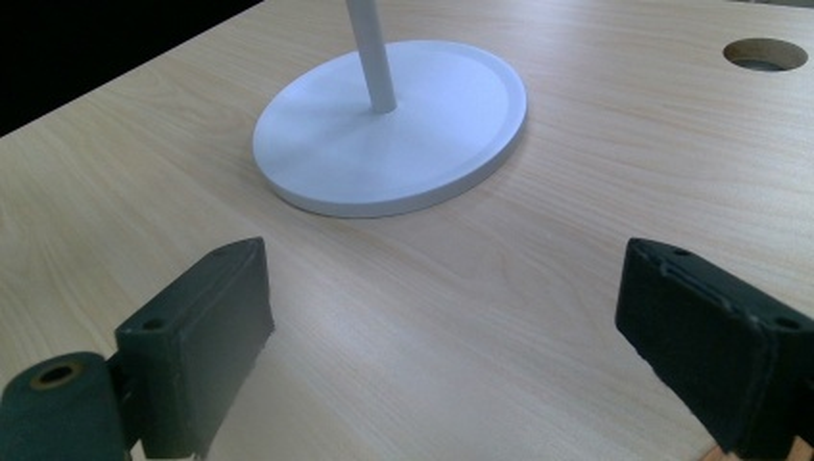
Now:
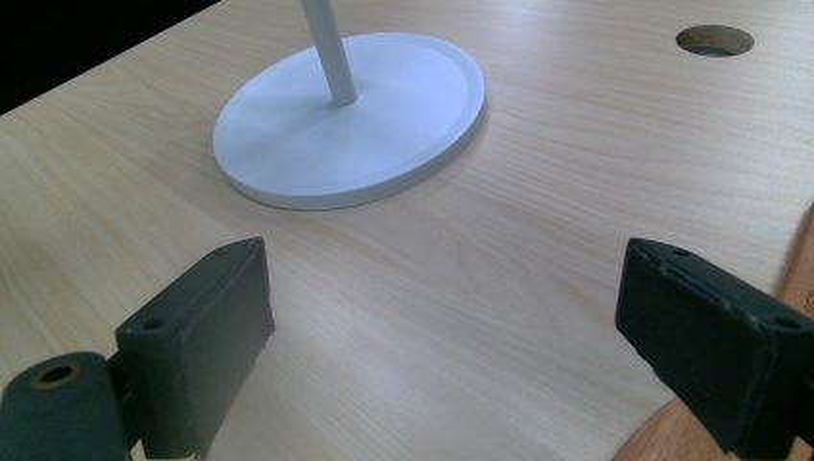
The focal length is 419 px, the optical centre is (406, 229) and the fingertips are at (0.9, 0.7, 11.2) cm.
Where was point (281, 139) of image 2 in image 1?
[321, 146]
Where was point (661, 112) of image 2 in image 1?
[709, 127]
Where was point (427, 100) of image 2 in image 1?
[468, 110]
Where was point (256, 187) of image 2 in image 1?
[297, 193]
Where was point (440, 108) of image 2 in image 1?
[481, 119]
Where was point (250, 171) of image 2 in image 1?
[291, 177]
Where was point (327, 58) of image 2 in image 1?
[369, 64]
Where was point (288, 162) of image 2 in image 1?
[329, 169]
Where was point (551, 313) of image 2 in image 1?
[600, 332]
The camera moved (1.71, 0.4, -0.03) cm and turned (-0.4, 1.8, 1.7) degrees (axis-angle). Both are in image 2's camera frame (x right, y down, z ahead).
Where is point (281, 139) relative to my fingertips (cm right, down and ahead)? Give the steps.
Same point in image 1: (321, 146)
Lens distortion: small
With the camera's turn undone = (321, 146) rotated by (0.4, -1.8, -1.7) degrees = (305, 145)
Disparity in x = 305 − 281 = 24 px
Pixels from centre = 305 − 406 = -101 px
Depth = (focal length × move right − pixels from centre × move ahead) ÷ disparity = (419 × 1.71 − (-101) × (-0.03)) ÷ 24 = (716.49 − 3.03) ÷ 24 = 713.46 ÷ 24 = 29.7 cm
Right of the camera = (x − centre x) × depth ÷ focal length = (281 − 406) × 29.7 ÷ 419 = -8.9 cm
Down from the camera = (y − centre y) × depth ÷ focal length = (139 − 229) × 29.7 ÷ 419 = -6.4 cm
From the fingertips = (right, down, depth) − fingertips = (-8.9, -6.4, 29.7) − (0.9, 0.7, 11.2) = (-9.8, -7.1, 18.5) cm
Between the fingers? no
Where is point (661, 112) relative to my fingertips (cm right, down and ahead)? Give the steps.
Same point in image 1: (709, 127)
Lens distortion: small
With the camera's turn undone = (709, 127) rotated by (0.4, -1.8, -1.7) degrees = (687, 118)
Disparity in x = 687 − 661 = 26 px
Pixels from centre = 687 − 406 = 281 px
Depth = (focal length × move right − pixels from centre × move ahead) ÷ disparity = (419 × 1.71 − 281 × (-0.03)) ÷ 26 = (716.49 − (-8.43)) ÷ 26 = 724.92 ÷ 26 = 27.9 cm
Right of the camera ≈ 17.2 cm
Down from the camera ≈ -7.9 cm
From the fingertips = (right, down, depth) − fingertips = (17.2, -7.9, 27.9) − (0.9, 0.7, 11.2) = (16.3, -8.6, 16.7) cm
Between the fingers? no
